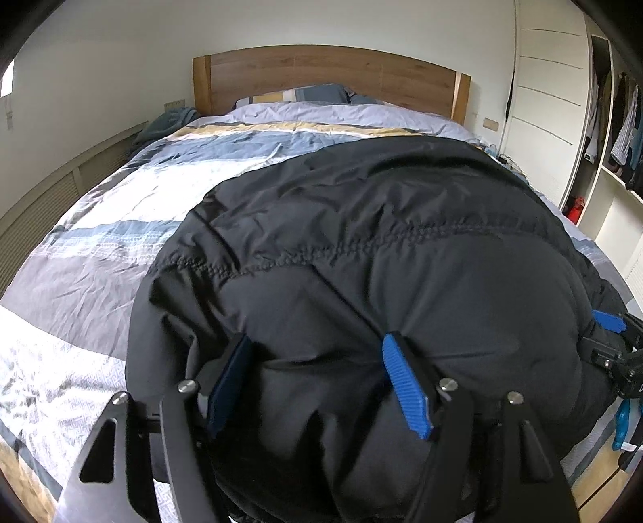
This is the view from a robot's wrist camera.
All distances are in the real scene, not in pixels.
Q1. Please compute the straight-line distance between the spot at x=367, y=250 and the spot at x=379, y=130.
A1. approx 111.4 centimetres

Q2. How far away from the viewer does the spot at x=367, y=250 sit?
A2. Roughly 14.4 centimetres.

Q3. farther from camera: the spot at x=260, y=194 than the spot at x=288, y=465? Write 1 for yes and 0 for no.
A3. 1

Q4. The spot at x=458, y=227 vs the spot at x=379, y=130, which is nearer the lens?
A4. The spot at x=458, y=227 is closer.

